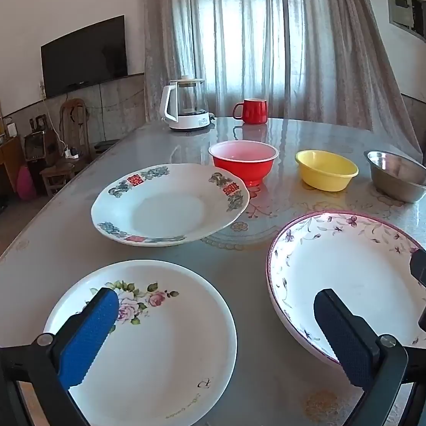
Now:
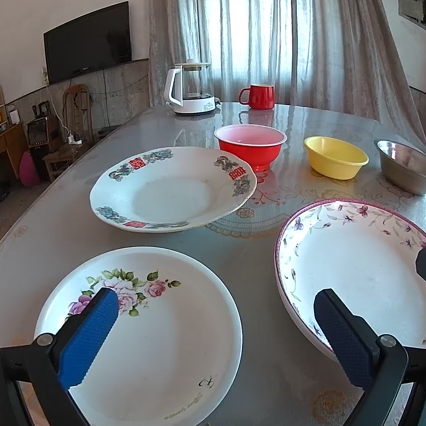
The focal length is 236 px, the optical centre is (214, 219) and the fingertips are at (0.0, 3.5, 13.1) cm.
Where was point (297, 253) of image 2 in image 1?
[288, 263]
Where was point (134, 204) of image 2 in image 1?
[132, 219]
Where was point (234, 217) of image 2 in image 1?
[229, 231]
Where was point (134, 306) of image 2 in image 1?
[135, 315]
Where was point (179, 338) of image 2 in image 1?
[177, 344]
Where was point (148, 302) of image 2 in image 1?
[148, 311]
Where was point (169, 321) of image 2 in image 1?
[167, 330]
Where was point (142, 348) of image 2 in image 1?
[142, 354]
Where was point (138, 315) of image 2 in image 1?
[139, 324]
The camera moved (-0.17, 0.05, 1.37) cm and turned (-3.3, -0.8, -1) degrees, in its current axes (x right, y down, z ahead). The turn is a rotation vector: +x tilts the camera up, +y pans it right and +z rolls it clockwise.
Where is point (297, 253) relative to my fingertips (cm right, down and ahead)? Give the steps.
Match in image 1: (288, 263)
Lens distortion: small
Without the rotation = (288, 263) rotated by (3.3, 0.8, 1) degrees = (290, 251)
Parallax in x = 290 - 297 = -7 px, too small to triangulate
Depth by eye ≈ 20.5 cm
Right of the camera ≈ 7.6 cm
Down from the camera ≈ 3.1 cm
From the fingertips = (right, down, depth) - fingertips = (7.6, 3.1, 20.5) - (0.0, 3.5, 13.1) = (7.6, -0.4, 7.4) cm
Would closing now pinch that exact spot? no
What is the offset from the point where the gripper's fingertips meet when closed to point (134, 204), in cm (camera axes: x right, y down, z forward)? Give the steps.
Match in image 1: (132, 219)
Lens distortion: small
Without the rotation = (132, 219) rotated by (3.3, 0.8, 1) degrees = (136, 204)
Parallax in x = 136 - 134 = 2 px, too small to triangulate
Depth by eye ≈ 27.0 cm
Right of the camera ≈ -9.6 cm
Down from the camera ≈ -1.8 cm
From the fingertips = (right, down, depth) - fingertips = (-9.6, -1.8, 27.0) - (0.0, 3.5, 13.1) = (-9.6, -5.3, 13.9) cm
Would closing now pinch that exact spot? no
